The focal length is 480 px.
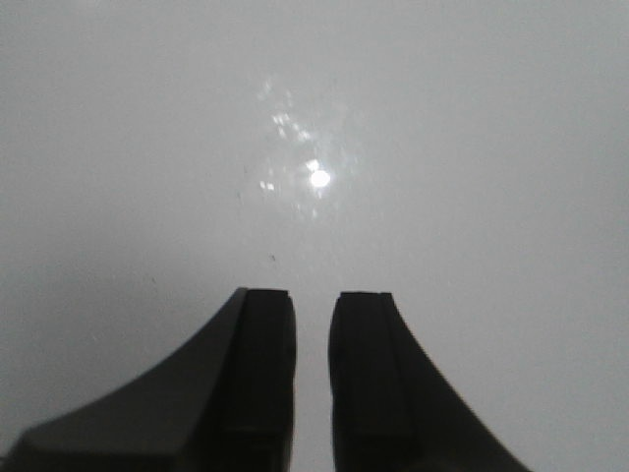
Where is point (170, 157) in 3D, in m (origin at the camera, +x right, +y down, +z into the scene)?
(-0.101, -0.039, 0.337)

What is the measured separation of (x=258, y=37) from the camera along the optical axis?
1.261 ft

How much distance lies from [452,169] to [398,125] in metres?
0.049

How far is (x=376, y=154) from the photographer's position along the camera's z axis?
1.070ft

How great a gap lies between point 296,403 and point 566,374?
0.144m

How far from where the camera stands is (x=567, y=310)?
272 mm

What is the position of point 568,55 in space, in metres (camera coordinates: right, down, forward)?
(0.183, -0.115, 0.352)

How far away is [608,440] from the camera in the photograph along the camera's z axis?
0.242 meters

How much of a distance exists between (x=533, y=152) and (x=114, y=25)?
34.2 centimetres

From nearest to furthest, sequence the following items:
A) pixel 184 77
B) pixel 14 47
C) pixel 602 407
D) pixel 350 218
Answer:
pixel 602 407 < pixel 350 218 < pixel 184 77 < pixel 14 47

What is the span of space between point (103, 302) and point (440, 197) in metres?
0.218

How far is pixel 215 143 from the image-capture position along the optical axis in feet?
1.116

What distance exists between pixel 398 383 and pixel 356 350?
0.038 feet

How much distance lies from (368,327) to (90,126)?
1.061 ft

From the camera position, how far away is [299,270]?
0.293 metres

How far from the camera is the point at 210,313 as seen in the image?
28.5 cm

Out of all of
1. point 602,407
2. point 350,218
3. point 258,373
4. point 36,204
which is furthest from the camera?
point 36,204

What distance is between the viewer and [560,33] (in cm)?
36.2

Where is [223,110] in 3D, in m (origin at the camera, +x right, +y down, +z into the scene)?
(-0.067, -0.076, 0.353)

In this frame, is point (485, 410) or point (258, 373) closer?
point (258, 373)

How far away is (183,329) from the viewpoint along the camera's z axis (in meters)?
0.281

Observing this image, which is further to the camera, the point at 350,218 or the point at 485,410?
the point at 350,218

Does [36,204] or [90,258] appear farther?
[36,204]
